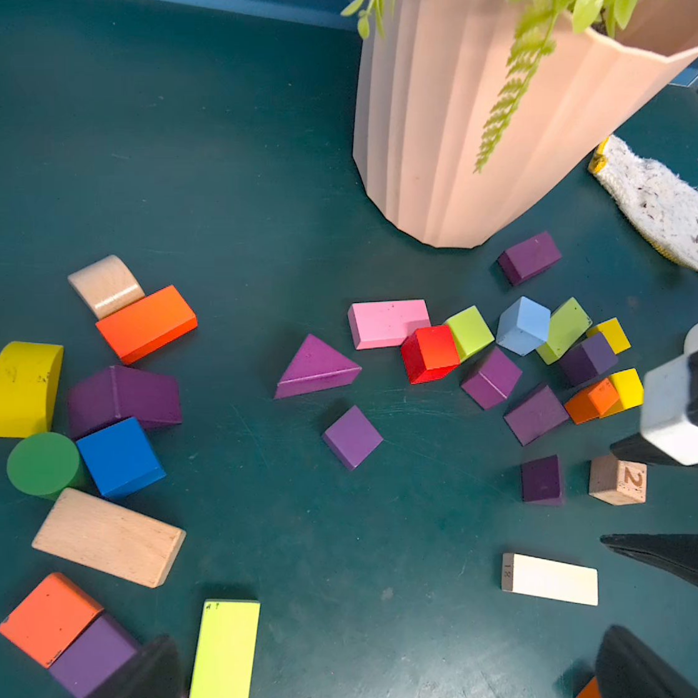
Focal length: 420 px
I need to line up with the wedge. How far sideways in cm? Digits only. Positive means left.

4.3

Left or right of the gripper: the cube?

left

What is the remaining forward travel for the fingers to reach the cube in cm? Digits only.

17.7

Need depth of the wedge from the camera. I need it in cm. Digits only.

26.8

